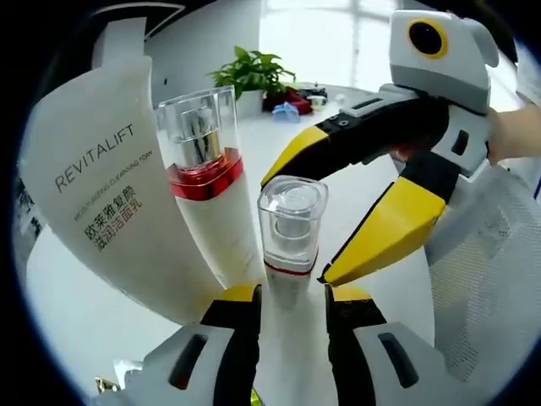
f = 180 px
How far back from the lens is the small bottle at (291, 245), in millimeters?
79
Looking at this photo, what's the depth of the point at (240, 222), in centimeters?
10.4
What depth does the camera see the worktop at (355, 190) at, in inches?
11.5
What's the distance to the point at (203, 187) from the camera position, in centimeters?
7.5
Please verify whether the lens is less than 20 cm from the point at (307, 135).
Yep.
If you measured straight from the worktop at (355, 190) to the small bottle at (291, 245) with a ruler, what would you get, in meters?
0.247
